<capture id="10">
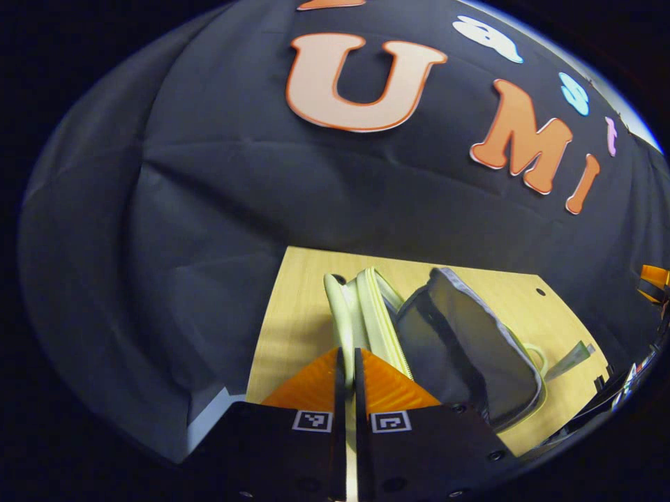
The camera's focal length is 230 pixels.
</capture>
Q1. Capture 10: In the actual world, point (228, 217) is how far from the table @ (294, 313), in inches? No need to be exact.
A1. 13

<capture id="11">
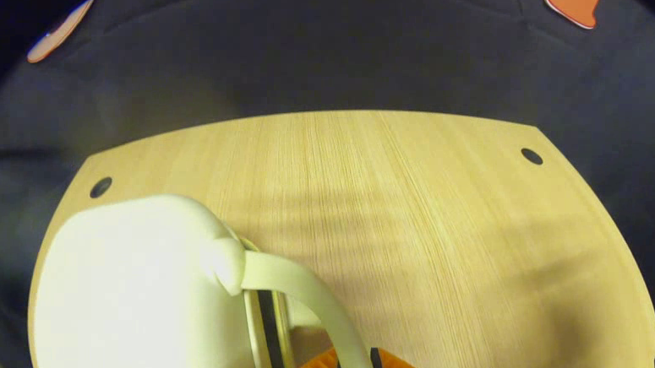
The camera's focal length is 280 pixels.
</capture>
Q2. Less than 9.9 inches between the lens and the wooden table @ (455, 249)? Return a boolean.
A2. False

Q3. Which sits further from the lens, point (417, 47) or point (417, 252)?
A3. point (417, 47)

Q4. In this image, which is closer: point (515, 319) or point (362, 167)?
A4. point (515, 319)

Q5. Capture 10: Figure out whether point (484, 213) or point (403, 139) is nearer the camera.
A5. point (403, 139)

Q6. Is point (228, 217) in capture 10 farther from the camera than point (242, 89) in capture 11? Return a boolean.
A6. True

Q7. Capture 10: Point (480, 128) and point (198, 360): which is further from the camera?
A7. point (198, 360)

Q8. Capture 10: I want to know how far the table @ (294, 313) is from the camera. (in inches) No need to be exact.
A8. 16

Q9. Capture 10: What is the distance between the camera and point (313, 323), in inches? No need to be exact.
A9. 16

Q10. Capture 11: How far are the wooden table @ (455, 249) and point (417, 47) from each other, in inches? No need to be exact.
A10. 15

